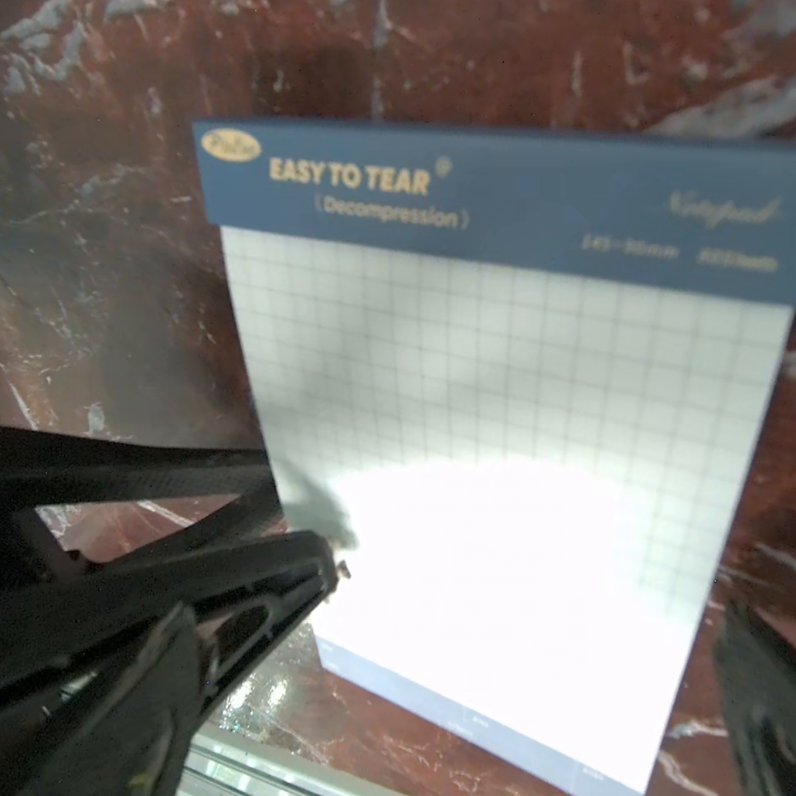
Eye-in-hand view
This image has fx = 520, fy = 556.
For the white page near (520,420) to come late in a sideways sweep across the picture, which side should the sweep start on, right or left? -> left
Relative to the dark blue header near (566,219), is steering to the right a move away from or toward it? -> toward
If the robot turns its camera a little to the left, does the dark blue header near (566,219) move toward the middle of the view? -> no
